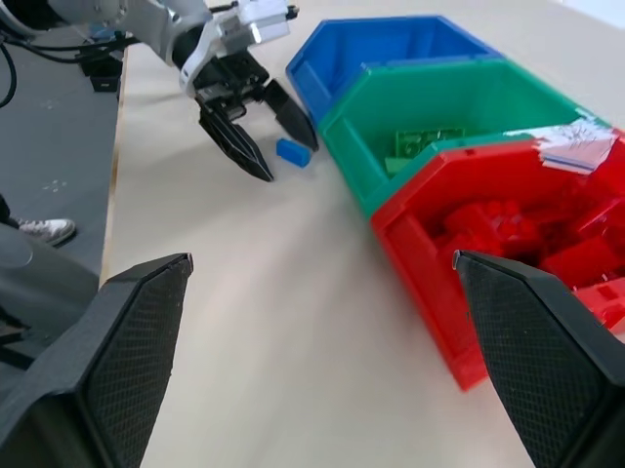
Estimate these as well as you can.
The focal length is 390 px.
Q: Depth reading at the point at (610, 128) (meters)? Number only.
A: 0.26
Q: Find the distance between the point at (467, 385) and the camera. [meters] Number only.
A: 0.18
Q: Which of the point at (375, 181) and the point at (272, 363) is at the greater distance from the camera?
A: point at (375, 181)
Q: How far back from the lens is the point at (544, 420) (meters)? Number only.
A: 0.07
